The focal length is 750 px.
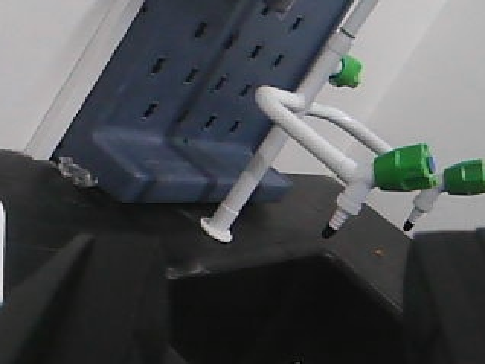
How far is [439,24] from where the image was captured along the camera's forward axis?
141.2cm

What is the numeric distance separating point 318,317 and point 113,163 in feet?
1.410

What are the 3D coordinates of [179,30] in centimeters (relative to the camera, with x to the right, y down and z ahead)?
(-7.0, -16.5, 81.4)

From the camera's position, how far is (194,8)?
2.651ft

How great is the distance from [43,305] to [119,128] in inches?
29.93

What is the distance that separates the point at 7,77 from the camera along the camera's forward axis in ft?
2.352

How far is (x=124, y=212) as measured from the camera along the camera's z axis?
0.809 m

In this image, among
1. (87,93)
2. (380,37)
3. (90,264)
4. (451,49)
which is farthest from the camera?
(451,49)

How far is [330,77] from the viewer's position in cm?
86.8

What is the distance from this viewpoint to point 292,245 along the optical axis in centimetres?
102.7

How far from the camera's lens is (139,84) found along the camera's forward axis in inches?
32.45

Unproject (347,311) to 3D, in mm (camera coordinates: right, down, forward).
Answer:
(145, 178, 1060)

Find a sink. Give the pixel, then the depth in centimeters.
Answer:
[321, 312], 107.4 centimeters

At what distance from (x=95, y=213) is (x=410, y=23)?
0.819 meters

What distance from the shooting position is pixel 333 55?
2.748 ft

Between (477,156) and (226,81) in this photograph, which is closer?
(226,81)

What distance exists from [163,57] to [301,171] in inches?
25.30

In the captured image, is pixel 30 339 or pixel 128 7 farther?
pixel 128 7
